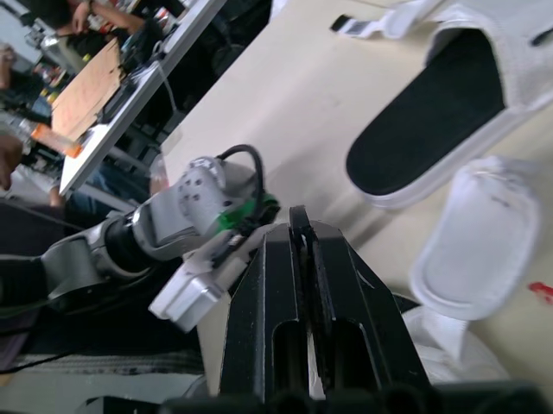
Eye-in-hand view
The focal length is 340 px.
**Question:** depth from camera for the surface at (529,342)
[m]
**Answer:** 0.176

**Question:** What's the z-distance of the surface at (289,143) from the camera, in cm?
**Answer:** 38.5

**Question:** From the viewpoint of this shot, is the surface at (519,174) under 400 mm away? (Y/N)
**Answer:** Y

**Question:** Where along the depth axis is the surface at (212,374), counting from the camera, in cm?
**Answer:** 30.5

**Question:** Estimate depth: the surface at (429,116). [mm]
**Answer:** 254

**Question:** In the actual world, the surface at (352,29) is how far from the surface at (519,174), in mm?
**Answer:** 311

